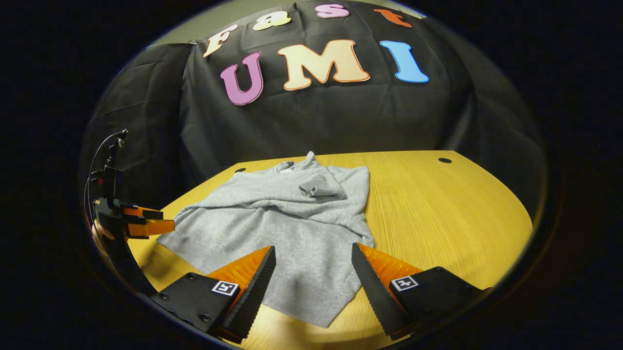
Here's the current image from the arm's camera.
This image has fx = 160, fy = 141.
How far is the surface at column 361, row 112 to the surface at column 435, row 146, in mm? 413 mm
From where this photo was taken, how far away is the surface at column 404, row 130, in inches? 22.3 in
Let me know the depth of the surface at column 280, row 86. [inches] 22.8 in
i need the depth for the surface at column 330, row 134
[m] 0.650 m
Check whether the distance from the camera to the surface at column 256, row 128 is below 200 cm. yes
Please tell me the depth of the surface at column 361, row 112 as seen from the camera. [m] 0.574 m
